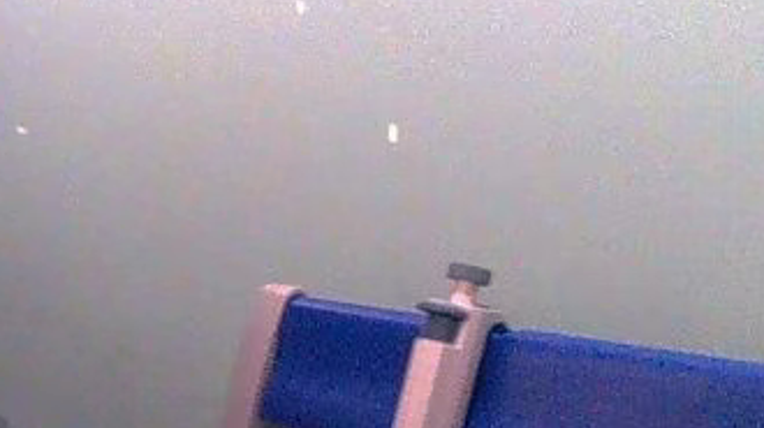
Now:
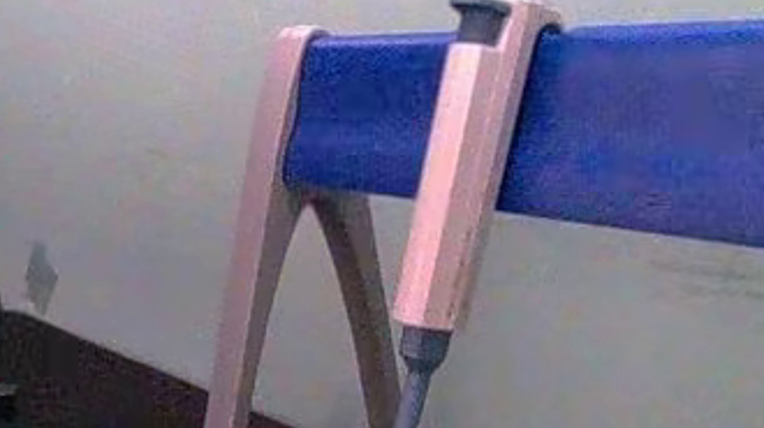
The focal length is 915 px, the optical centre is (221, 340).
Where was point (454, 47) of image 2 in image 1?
[421, 341]
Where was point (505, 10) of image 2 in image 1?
[462, 316]
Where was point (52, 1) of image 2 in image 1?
[38, 202]
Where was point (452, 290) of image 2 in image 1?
out of view
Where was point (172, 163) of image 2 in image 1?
[142, 363]
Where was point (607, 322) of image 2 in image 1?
out of view
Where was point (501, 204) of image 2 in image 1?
out of view
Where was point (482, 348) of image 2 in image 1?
out of view
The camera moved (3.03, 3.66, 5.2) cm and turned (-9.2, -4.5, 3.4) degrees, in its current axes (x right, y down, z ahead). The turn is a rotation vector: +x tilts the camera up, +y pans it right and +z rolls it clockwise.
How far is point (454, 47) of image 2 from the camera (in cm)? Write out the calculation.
In image 1: (421, 341)
Lens distortion: small
With the camera's turn undone = (421, 341) rotated by (9.2, 4.5, -3.4) degrees = (497, 177)
Disparity in y = 177 - 47 = 130 px
Pixels from centre = 177 - 340 = -163 px
Depth = (focal length × move down - pixels from centre × move ahead) / disparity = (915 × 3.66 - (-163) × 5.2) / 130 = (3348.9 - (-847.6)) / 130 = 4196.5 / 130 = 32.3 cm
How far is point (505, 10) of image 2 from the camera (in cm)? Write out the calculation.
In image 1: (462, 316)
Lens distortion: small
With the camera's turn undone = (462, 316) rotated by (9.2, 4.5, -3.4) degrees = (540, 147)
Disparity in y = 147 - 10 = 137 px
Pixels from centre = 147 - 340 = -193 px
Depth = (focal length × move down - pixels from centre × move ahead) / disparity = (915 × 3.66 - (-193) × 5.2) / 137 = (3348.9 - (-1003.6)) / 137 = 4352.5 / 137 = 31.8 cm
